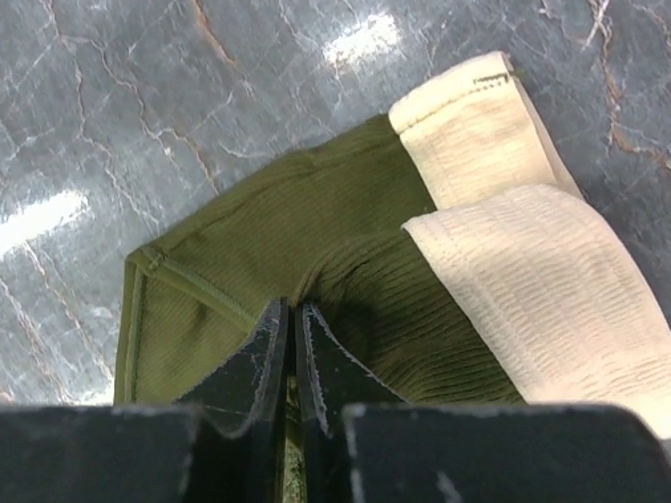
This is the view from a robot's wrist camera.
Euclidean distance the surface at [367, 186] to the underwear at [275, 230]: 3.7 centimeters.
which nearer the surface at [611, 312] vs the underwear at [275, 230]: The surface at [611, 312].
the surface at [611, 312] distance from the surface at [647, 279]: 5.2 centimeters.
the surface at [221, 183] depth (from camera): 19.3 centimeters.
farther from viewpoint the surface at [647, 279] vs the surface at [396, 467]: The surface at [647, 279].
distance from camera to the surface at [226, 138]: 18.9 centimeters.
the surface at [225, 317] depth value: 20.1 centimeters.
camera range to the surface at [367, 186]: 17.4 centimeters.
